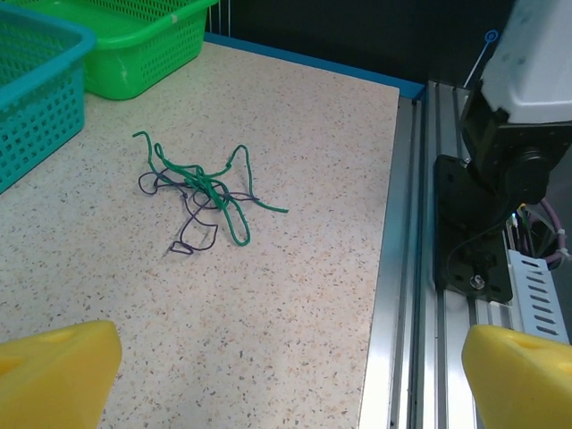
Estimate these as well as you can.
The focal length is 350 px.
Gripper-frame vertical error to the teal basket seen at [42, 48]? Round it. Up 6 cm.
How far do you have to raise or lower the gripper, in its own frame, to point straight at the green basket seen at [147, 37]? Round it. Up 7 cm.
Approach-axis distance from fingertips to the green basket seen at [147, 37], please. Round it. 38 cm.
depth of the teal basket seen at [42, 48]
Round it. 38 cm.
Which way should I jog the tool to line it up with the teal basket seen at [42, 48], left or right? Left.
